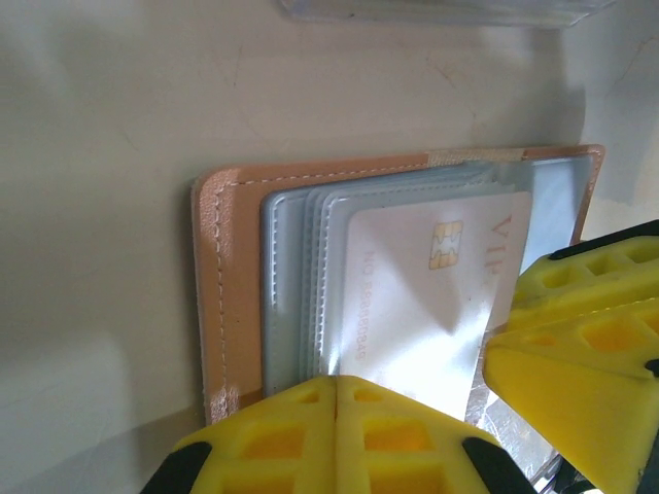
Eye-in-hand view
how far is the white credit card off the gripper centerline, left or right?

right: 2.2 cm

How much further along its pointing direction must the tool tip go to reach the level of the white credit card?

roughly 1.4 cm

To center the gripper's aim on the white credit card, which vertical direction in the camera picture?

up

